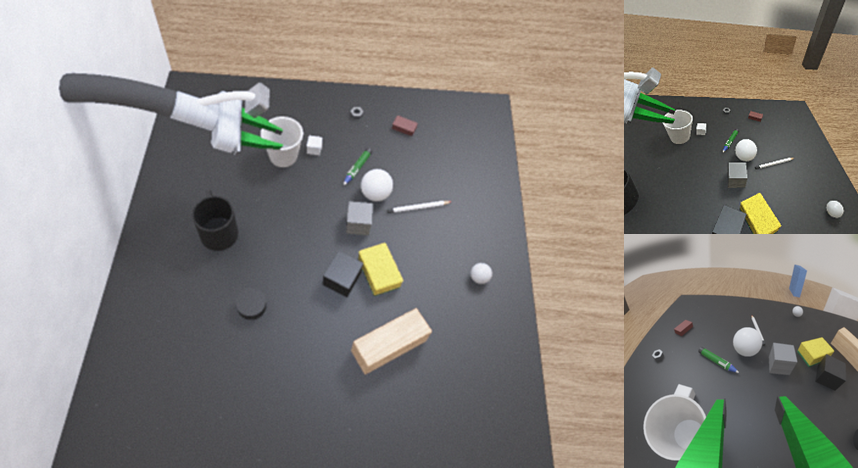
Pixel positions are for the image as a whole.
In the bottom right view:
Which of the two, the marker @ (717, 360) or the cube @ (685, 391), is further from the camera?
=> The marker.
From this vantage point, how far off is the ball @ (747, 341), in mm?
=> 280 mm.
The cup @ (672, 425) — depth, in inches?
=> 7.4 in.
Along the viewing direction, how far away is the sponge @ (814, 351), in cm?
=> 30.5 cm.
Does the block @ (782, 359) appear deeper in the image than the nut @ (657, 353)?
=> No.
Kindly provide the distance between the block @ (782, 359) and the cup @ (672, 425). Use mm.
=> 240 mm.
